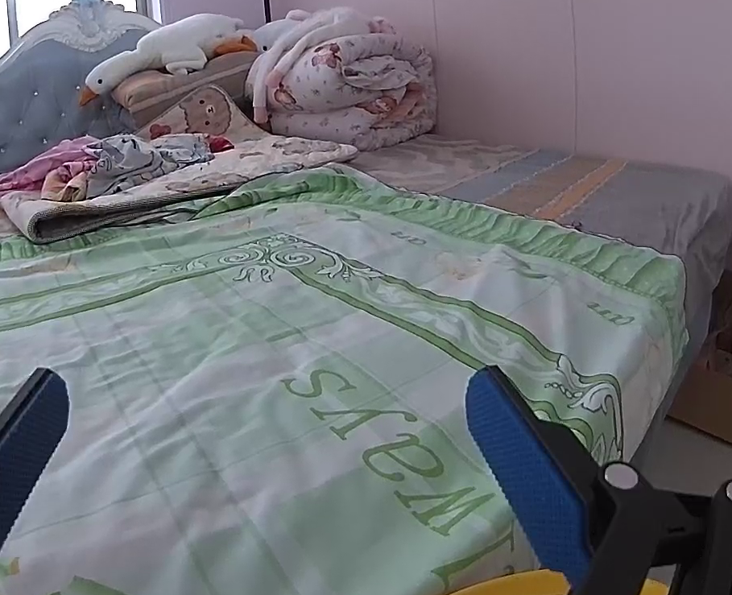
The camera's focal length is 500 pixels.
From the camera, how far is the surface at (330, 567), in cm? 28.7 cm.
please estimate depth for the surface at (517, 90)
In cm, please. 160.7 cm.
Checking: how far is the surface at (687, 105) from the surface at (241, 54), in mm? 1747 mm.
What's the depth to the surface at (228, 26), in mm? 1888 mm.
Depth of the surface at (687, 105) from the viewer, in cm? 117.8 cm.
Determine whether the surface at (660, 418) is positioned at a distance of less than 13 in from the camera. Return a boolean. False
